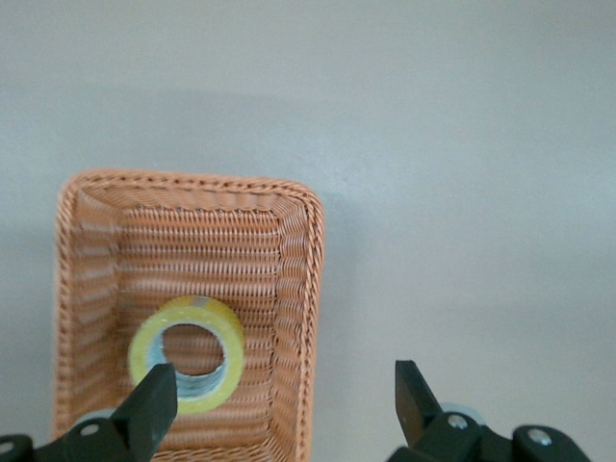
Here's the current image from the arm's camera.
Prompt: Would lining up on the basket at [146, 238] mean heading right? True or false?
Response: false

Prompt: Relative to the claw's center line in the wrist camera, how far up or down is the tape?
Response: down: 127 mm

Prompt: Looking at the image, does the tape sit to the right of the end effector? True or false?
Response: false

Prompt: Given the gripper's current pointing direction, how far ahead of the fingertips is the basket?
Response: 239 mm

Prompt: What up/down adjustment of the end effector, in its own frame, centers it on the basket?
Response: up: 26 mm

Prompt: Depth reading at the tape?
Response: 373 mm

